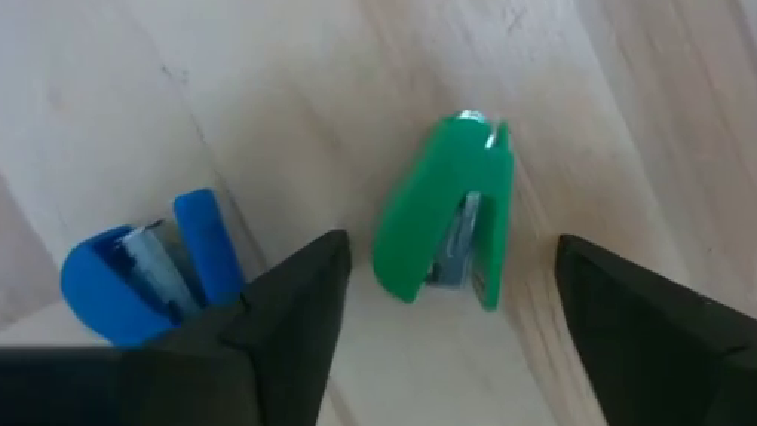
For the green stapler at pixel (449, 211), the stationary target, which direction must the blue stapler at pixel (147, 269) be moved horizontally in the image?
Answer: right
Which vertical image direction gets the gripper lined up with the green stapler at pixel (449, 211)?
Answer: up
